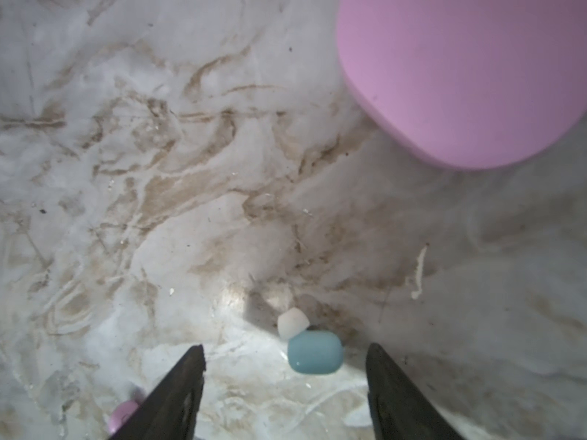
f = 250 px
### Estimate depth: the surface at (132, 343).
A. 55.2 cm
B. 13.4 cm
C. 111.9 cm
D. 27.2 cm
B. 13.4 cm

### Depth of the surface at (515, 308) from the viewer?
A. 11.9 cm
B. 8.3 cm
B. 8.3 cm

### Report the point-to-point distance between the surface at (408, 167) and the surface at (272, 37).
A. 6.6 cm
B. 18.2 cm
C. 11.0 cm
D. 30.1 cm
A. 6.6 cm

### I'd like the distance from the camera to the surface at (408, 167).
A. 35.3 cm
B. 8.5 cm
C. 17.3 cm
B. 8.5 cm

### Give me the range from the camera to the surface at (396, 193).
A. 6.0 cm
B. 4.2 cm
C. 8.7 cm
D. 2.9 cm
C. 8.7 cm

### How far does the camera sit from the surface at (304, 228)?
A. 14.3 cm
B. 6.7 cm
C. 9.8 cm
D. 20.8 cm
C. 9.8 cm

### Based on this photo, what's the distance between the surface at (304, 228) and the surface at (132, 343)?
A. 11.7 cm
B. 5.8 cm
A. 11.7 cm

